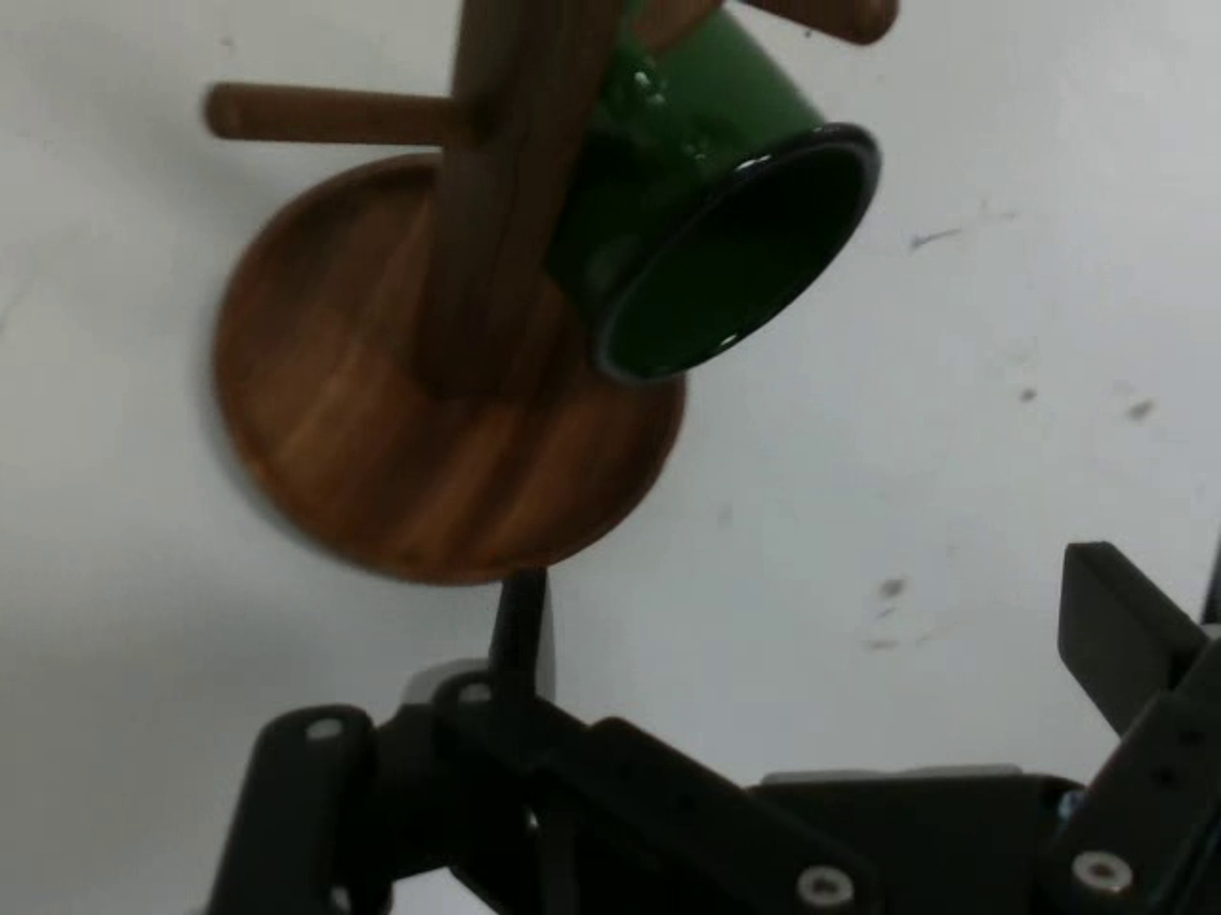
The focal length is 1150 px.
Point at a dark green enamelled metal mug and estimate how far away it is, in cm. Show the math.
Position in the image: (718, 195)
Edges: (582, 312), (787, 77)
Apparent size = √((787 - 582)² + (312 - 77)²) = 312 px
Real size ≈ 7.3 cm
Depth = focal length · real size / apparent size = 1150 · 7.3 / 312 = 26.9 cm
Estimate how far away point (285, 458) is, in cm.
33.1
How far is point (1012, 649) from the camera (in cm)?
39.6
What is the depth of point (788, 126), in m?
0.260
